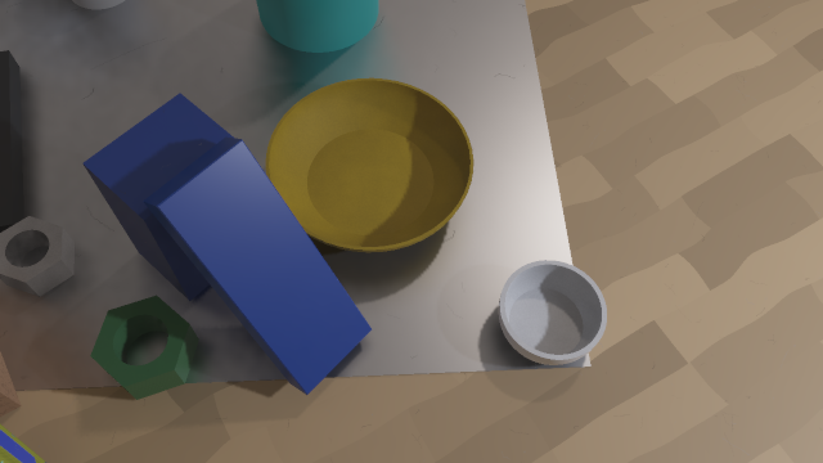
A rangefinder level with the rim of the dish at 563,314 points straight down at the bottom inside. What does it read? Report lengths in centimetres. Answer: roughly 2 cm
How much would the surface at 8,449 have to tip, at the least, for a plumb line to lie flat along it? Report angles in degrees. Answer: roughly 0°
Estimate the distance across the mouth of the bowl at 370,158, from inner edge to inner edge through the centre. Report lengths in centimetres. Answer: roughly 10 cm
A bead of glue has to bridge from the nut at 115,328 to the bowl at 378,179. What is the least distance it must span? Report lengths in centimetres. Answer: roughly 7 cm
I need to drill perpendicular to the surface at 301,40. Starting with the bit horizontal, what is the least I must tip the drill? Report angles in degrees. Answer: roughly 1°
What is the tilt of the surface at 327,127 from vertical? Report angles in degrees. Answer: roughly 53°
